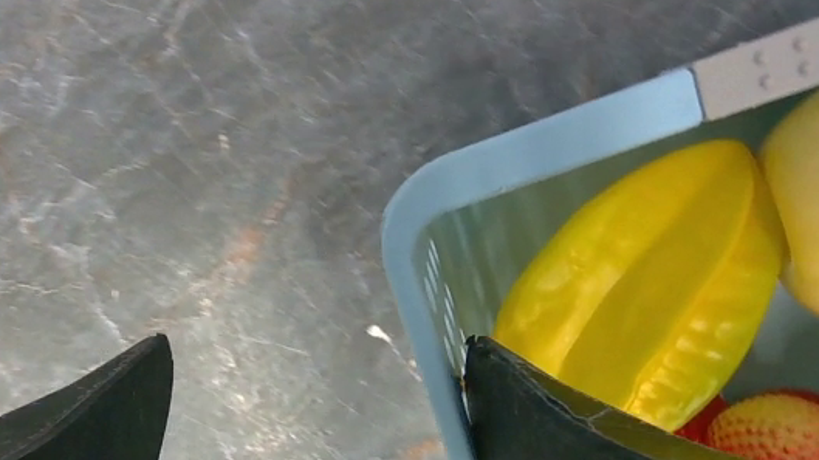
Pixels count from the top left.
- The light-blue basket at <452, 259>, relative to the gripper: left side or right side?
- right
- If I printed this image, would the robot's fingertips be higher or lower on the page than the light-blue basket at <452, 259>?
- lower
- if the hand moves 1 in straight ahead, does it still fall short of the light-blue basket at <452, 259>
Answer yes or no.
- yes
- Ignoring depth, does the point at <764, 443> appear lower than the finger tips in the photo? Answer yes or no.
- yes
